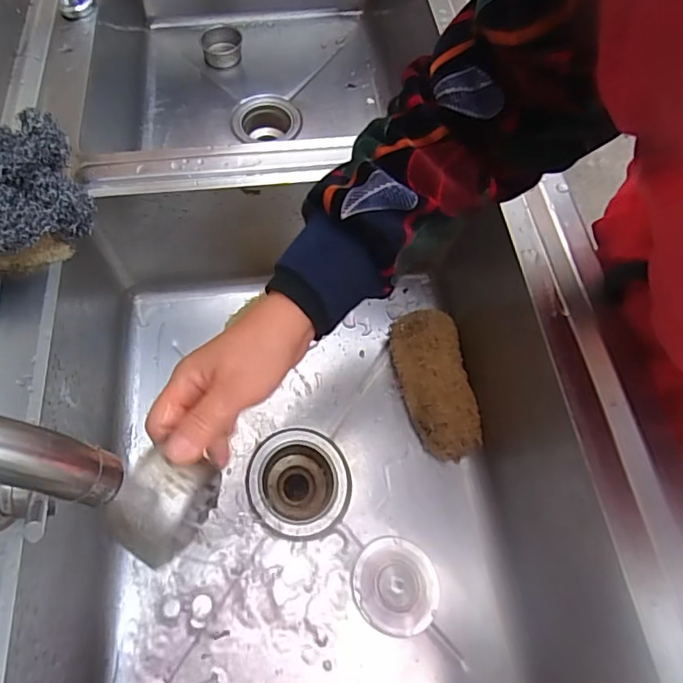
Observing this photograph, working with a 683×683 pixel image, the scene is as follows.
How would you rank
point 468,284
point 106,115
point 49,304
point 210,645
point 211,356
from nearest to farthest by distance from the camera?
point 211,356 < point 49,304 < point 210,645 < point 468,284 < point 106,115

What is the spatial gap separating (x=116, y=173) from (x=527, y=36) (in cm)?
38.4

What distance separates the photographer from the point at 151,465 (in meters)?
0.31

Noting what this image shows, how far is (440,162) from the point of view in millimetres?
358

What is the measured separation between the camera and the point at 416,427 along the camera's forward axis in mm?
633

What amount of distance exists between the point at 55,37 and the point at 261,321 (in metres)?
0.51

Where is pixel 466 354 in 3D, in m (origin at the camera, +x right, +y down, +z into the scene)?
(0.141, 0.007, 0.662)

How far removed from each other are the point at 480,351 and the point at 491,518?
0.581ft

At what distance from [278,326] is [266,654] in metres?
0.38

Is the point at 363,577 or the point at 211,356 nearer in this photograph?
the point at 211,356

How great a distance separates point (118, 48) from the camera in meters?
0.80

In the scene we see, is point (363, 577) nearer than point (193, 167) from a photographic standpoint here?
No

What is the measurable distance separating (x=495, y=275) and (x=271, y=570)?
40.3 cm

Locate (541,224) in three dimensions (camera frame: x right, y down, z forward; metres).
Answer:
(0.179, -0.111, 0.506)

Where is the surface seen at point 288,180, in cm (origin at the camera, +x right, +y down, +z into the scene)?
(-5.2, -16.0, 50.1)

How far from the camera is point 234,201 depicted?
0.52 m

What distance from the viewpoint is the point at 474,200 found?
1.220 feet

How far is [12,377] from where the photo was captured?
1.346ft

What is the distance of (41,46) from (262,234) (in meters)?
0.34

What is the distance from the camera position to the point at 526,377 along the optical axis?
65.4cm

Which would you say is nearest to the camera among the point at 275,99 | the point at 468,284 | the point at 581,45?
the point at 581,45

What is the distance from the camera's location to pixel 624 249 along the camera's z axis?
46.9 centimetres

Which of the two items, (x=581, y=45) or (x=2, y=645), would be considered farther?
(x=2, y=645)
